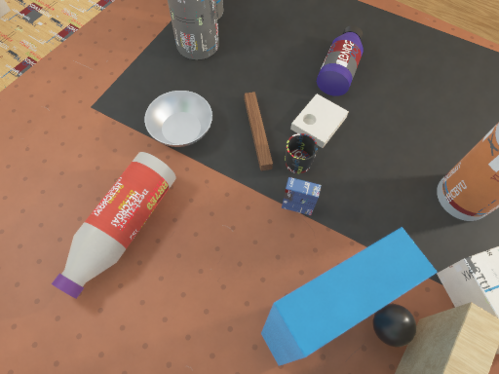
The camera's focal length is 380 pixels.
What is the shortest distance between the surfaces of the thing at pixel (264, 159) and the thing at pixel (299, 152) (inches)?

0.7

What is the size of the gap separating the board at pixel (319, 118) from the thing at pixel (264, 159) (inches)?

1.5

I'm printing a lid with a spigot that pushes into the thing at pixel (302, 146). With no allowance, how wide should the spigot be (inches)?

1.4

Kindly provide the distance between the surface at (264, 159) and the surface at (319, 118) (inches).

4.0

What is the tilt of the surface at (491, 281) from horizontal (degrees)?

0

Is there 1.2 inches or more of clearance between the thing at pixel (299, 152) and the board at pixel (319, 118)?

No

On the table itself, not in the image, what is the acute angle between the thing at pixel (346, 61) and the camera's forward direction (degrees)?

21

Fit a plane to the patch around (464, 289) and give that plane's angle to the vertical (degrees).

0

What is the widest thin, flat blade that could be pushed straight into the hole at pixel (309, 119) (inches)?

0.7

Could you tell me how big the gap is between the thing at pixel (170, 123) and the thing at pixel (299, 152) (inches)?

4.1

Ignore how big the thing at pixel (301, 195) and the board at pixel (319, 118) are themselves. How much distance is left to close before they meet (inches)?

3.4

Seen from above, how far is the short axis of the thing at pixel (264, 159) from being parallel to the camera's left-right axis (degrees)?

13

